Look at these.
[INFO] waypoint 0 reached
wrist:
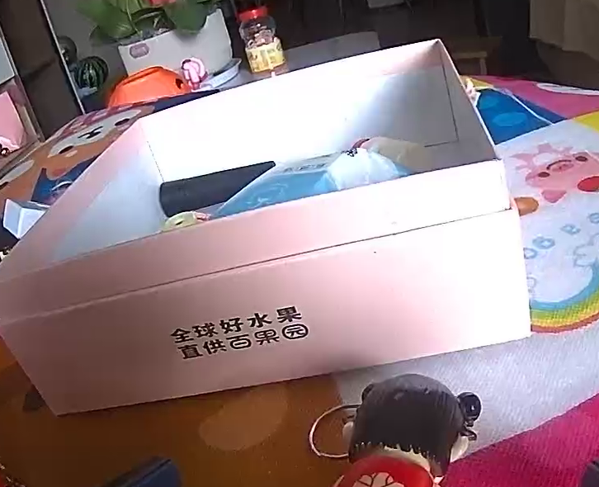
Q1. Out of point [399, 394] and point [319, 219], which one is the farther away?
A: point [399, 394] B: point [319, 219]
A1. B

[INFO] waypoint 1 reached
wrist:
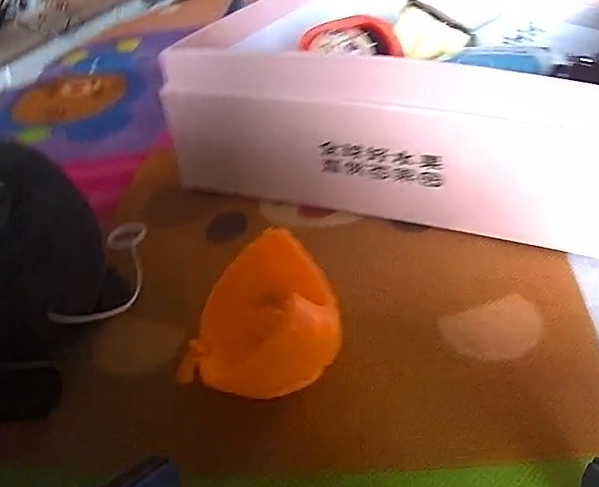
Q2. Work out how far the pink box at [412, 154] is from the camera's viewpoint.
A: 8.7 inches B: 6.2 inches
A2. A

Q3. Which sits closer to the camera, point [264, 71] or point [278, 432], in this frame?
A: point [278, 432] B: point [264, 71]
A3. A

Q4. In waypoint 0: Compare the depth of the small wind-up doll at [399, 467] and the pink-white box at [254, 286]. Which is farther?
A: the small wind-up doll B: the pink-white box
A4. B

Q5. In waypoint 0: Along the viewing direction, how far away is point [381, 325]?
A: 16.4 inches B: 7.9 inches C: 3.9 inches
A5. B

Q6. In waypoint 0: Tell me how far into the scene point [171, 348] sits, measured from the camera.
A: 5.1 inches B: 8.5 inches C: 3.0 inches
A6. B

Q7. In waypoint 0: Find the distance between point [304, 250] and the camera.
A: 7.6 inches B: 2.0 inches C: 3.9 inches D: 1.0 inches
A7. A

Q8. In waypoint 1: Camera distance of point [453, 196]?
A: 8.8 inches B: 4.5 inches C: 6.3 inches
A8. A

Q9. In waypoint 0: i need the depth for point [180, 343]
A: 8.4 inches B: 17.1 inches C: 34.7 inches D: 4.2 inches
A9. A

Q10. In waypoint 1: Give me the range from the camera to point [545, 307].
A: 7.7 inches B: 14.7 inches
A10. A

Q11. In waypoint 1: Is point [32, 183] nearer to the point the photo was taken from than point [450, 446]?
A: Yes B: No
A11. B

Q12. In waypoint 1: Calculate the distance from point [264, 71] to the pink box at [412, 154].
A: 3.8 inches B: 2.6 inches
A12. B

